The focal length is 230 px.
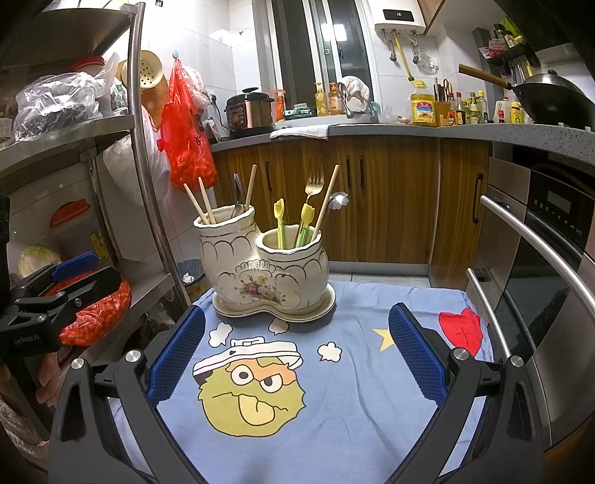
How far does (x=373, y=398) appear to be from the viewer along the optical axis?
0.188m

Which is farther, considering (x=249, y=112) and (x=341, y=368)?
(x=249, y=112)

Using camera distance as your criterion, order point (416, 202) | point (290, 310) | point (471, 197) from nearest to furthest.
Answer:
point (290, 310), point (471, 197), point (416, 202)

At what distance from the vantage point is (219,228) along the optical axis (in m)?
0.258

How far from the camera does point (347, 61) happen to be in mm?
1319

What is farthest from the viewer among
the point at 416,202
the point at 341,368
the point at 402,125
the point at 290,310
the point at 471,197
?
the point at 416,202

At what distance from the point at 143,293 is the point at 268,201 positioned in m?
0.844

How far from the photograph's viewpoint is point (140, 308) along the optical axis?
45.0 cm

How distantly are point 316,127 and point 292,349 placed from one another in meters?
0.949

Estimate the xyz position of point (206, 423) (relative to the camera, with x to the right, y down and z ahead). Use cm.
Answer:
(-9.5, 19.0, 16.9)

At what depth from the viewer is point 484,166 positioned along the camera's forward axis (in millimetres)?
443

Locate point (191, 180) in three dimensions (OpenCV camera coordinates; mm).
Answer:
(-480, -280, 938)

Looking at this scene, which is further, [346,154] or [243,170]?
[243,170]

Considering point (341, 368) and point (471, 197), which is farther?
point (471, 197)

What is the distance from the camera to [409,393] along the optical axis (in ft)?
0.591

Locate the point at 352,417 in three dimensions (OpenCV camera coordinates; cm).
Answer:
(5.4, 17.1, 17.1)

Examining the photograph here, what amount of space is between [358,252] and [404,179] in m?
0.452

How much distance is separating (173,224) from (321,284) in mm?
951

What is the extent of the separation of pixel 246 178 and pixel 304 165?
0.332 meters

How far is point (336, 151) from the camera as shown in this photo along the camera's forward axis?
39.13 inches

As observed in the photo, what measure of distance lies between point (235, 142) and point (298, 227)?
3.186 feet

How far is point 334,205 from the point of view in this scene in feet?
0.897

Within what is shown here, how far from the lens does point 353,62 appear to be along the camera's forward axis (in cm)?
131.3
